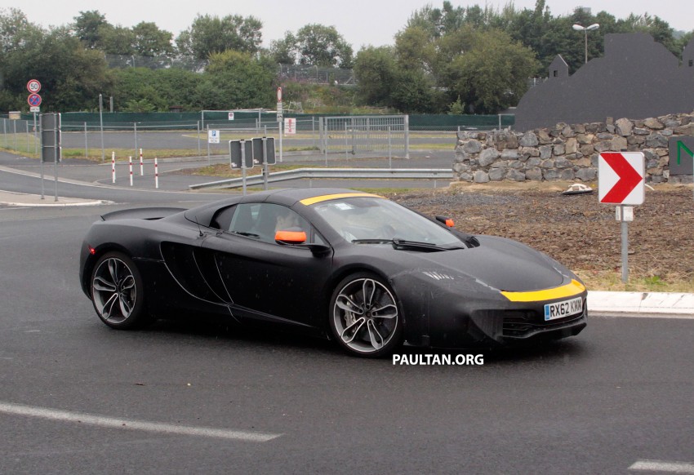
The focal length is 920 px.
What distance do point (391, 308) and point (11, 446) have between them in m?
2.81

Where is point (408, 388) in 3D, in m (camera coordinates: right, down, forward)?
(0.41, 1.00, 6.11)

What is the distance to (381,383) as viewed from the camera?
6.22 m

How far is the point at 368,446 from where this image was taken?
4.92 meters

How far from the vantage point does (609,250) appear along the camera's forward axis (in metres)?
12.1

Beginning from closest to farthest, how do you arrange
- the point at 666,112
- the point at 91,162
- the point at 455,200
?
the point at 455,200, the point at 666,112, the point at 91,162

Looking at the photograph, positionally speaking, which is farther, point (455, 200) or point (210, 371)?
point (455, 200)

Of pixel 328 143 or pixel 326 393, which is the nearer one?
pixel 326 393

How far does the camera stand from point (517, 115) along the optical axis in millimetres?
26297

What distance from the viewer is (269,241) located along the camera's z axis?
7504mm

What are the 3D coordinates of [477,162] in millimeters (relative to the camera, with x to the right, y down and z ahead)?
(3408, -1955, 24000)

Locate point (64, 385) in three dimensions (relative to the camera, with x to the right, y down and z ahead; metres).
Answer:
(-1.96, 1.03, 6.38)

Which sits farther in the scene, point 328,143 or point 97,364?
point 328,143

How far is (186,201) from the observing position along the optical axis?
2586 centimetres

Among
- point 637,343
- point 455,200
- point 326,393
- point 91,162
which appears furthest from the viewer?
point 91,162

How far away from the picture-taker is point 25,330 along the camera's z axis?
8289 millimetres

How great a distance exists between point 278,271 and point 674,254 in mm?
6375

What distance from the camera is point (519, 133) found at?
23594mm

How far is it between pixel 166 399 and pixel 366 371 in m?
1.43

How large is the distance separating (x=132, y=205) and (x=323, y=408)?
65.6 ft

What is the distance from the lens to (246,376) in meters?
6.52

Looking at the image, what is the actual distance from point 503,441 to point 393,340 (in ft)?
6.08

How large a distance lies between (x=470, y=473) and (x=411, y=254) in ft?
8.64
